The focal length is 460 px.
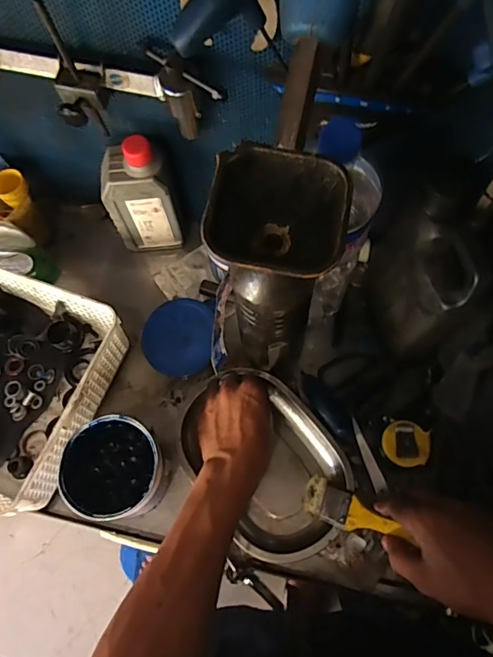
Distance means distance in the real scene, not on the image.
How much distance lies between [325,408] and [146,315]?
26.6 cm

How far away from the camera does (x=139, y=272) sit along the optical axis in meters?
0.651

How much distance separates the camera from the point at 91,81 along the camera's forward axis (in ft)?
1.412

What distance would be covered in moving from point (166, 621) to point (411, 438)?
1.050 ft

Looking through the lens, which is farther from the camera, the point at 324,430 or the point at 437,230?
the point at 324,430

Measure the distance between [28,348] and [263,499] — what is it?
354 mm

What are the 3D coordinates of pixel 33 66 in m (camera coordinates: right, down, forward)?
(-0.204, -0.251, 0.443)

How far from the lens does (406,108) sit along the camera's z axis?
0.374 m

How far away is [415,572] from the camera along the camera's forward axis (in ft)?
1.300

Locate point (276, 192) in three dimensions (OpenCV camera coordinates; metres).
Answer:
(0.022, -0.101, 0.345)

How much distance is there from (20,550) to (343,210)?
1413 mm

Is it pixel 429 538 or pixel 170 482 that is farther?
pixel 170 482

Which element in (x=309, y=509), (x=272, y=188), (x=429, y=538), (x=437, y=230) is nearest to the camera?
(x=272, y=188)

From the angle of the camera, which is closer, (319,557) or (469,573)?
(469,573)

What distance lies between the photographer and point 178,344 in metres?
0.599

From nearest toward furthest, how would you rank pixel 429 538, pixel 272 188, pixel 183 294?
1. pixel 272 188
2. pixel 429 538
3. pixel 183 294

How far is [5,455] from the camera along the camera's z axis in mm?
556

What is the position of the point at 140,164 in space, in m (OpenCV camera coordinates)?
(-0.114, -0.176, 0.497)

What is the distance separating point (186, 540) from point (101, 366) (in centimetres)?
22.7

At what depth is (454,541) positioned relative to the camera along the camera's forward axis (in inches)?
14.79

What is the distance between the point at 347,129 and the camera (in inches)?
13.10

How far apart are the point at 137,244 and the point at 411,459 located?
1.440ft

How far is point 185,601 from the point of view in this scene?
37.7 centimetres
